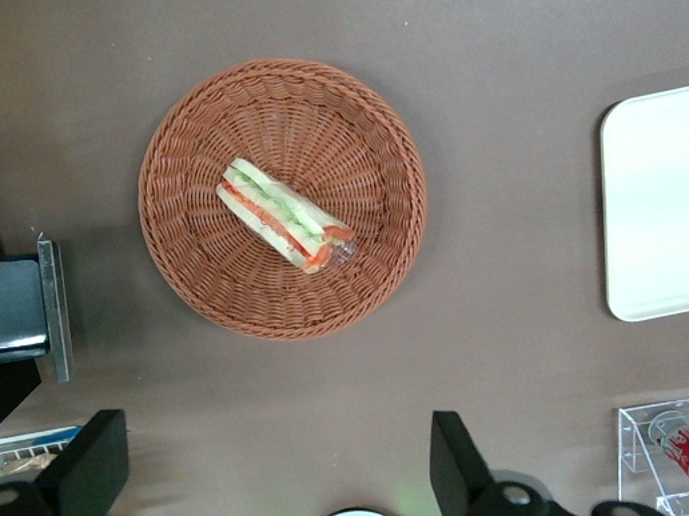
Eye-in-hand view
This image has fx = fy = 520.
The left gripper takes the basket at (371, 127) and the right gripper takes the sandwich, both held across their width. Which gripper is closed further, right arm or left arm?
right arm
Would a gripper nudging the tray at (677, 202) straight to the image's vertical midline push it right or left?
left
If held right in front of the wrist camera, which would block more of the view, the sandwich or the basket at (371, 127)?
the basket
